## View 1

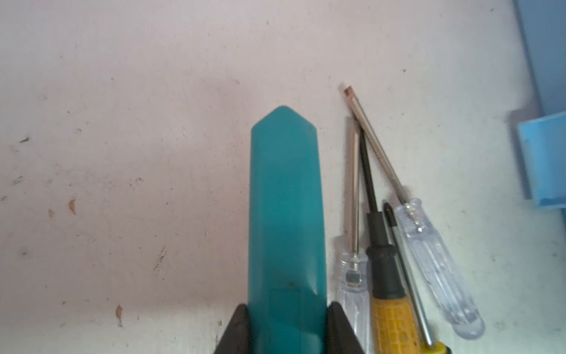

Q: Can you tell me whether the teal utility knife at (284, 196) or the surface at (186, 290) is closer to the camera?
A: It's the teal utility knife at (284, 196).
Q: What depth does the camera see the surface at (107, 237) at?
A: That's 14.7 cm.
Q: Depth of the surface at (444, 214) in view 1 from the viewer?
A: The camera is 15.3 cm from the surface at (444, 214) in view 1.
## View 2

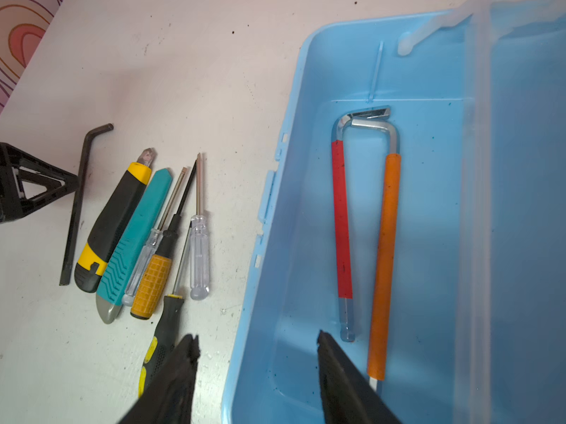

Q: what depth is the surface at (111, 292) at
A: Estimated at 21.7 cm.
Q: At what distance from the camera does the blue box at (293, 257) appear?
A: Depth: 20.9 cm.
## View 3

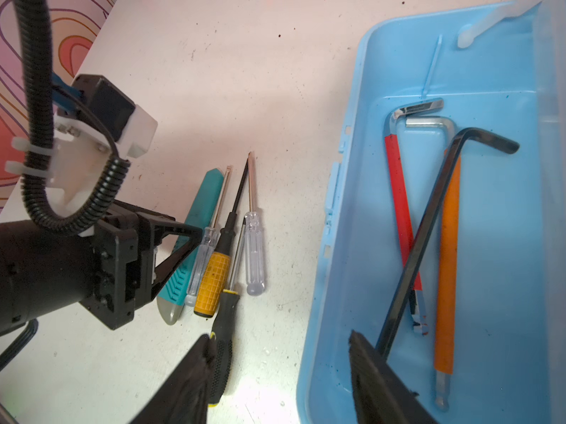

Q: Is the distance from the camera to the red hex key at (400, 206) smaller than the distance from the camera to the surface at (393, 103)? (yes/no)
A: yes
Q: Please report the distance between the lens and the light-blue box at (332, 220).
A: It's roughly 15.1 cm from the lens.
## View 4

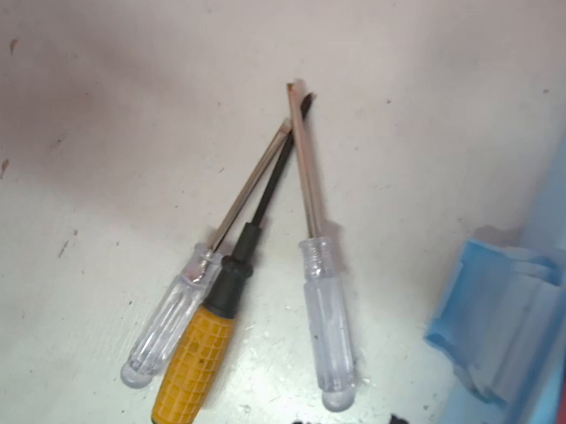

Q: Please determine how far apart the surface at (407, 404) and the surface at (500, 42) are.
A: Roughly 16.4 cm in a straight line.
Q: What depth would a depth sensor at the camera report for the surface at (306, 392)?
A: It's 17.3 cm away.
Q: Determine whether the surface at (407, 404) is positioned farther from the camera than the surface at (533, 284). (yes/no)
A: yes
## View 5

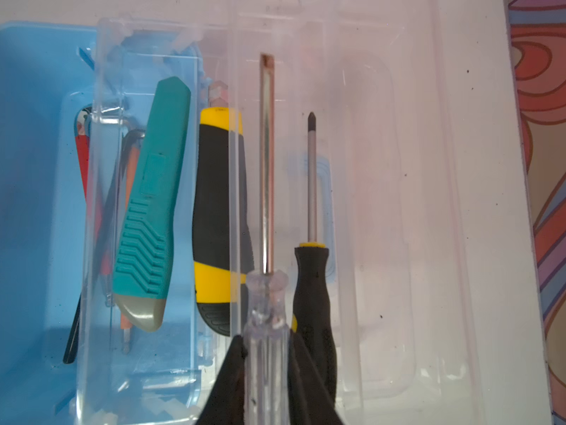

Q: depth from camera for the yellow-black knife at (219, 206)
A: 15.1 cm from the camera.
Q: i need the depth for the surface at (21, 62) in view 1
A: About 15.4 cm from the camera.
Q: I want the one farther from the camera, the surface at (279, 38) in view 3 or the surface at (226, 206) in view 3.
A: the surface at (279, 38) in view 3
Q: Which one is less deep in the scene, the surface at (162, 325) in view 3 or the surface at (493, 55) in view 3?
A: The surface at (493, 55) in view 3, by the look of it.
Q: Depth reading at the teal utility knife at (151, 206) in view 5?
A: It's about 14.6 cm away.
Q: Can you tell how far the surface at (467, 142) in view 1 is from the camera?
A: About 15.6 cm from the camera.
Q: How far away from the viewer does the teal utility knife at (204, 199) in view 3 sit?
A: Approximately 26.3 cm.
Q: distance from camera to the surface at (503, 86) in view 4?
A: Looks like 15.5 cm.
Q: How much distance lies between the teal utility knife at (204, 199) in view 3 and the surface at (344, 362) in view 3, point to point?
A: Somewhere around 19.8 cm.
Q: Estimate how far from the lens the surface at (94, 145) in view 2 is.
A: About 30.3 cm.
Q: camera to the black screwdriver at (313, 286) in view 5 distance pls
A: Approximately 12.3 cm.
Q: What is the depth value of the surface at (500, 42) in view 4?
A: The camera is 15.7 cm from the surface at (500, 42) in view 4.
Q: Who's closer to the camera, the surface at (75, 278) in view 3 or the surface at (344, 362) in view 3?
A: Pretty sure it's the surface at (75, 278) in view 3.
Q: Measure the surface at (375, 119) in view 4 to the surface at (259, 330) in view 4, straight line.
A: Straight line: 11.3 cm.
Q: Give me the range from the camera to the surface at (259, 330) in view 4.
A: About 18.3 cm from the camera.
